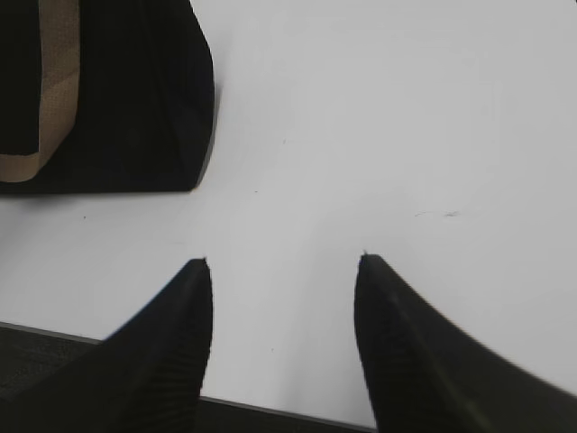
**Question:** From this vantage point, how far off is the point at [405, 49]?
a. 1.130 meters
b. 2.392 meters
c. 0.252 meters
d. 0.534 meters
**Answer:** d

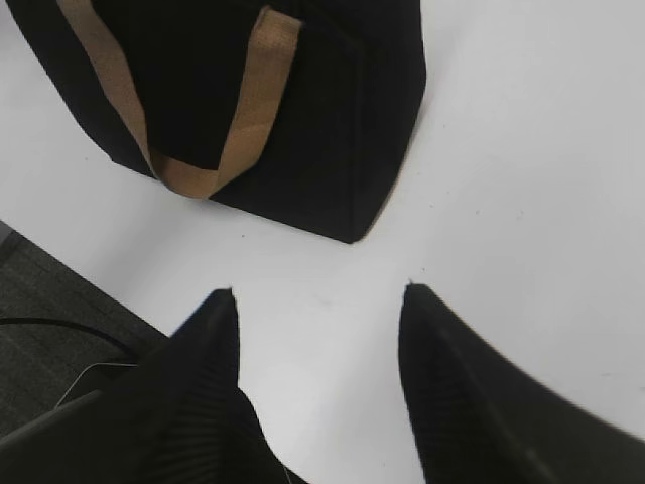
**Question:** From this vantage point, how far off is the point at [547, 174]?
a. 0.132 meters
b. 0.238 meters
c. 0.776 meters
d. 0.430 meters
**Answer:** d

